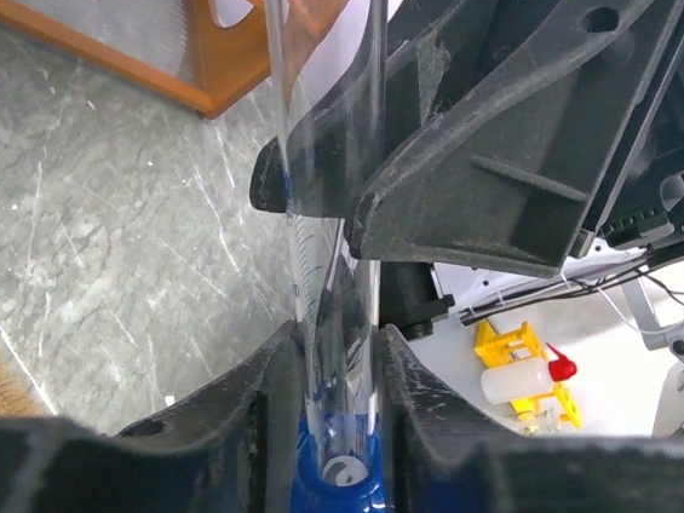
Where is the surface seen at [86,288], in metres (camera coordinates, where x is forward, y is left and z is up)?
(0.397, 0.191, -0.024)

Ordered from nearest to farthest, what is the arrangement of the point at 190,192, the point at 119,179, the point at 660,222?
the point at 660,222 → the point at 119,179 → the point at 190,192

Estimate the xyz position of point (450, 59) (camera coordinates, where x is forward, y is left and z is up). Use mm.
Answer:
(143, -30, 54)

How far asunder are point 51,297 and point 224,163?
247 mm

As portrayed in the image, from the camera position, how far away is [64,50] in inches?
18.07

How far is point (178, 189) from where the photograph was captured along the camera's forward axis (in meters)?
0.505

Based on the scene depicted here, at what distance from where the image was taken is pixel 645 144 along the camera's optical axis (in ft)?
0.726

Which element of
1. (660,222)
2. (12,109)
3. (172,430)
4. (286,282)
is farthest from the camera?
(286,282)

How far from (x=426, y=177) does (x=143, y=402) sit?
0.364m

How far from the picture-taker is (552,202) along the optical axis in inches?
5.34

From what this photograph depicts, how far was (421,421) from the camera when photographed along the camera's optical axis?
3.04 inches

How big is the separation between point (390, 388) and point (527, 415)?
34.75 inches

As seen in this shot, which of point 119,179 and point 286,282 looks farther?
point 286,282

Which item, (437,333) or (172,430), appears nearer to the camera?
(172,430)

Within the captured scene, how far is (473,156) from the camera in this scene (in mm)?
110

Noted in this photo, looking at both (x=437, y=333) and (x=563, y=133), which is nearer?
(x=563, y=133)

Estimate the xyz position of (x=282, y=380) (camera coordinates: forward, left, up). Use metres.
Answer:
(0.100, 0.011, -0.024)

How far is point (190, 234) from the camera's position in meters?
0.495

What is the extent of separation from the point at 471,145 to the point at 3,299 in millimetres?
352

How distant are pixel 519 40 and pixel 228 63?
17.61 inches

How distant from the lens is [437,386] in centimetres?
9.5

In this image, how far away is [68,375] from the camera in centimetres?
36.3
